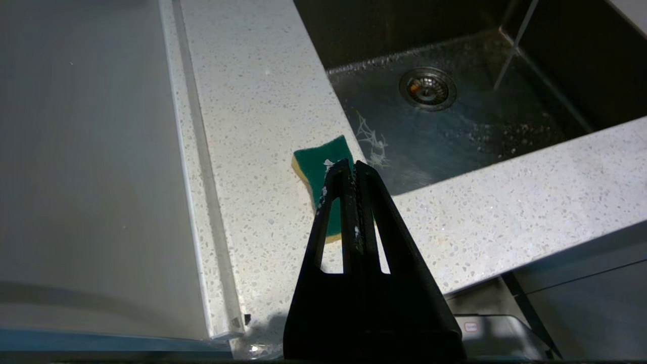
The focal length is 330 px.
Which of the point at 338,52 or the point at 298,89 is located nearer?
the point at 298,89

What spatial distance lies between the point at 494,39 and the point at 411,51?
7.32 inches

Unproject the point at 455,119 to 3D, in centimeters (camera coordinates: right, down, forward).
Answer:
(24.7, -12.6, 61.9)

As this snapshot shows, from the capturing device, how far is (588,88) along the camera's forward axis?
576 millimetres

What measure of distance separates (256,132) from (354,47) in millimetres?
411

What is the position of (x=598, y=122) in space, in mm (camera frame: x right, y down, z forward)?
(484, -111, 577)

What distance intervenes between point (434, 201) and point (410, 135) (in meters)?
0.317

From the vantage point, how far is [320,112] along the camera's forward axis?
1.195ft

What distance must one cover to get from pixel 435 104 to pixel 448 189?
0.373 metres

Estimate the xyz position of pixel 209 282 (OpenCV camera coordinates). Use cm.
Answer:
(-8.5, 7.1, 24.1)

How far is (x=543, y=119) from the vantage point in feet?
2.009

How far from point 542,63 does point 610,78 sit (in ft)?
0.471

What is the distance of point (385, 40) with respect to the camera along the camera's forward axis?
67.4cm

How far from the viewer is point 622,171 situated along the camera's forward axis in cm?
32.8

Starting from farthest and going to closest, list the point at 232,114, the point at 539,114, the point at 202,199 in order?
1. the point at 539,114
2. the point at 232,114
3. the point at 202,199

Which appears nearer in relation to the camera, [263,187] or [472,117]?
[263,187]

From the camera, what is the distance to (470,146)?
588 mm

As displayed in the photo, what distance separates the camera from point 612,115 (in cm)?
54.9

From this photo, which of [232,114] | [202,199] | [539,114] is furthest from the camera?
[539,114]

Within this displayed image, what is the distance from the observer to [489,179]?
0.319m

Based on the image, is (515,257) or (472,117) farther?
(472,117)

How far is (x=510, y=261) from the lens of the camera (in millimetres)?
283

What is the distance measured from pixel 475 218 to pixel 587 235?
99 millimetres
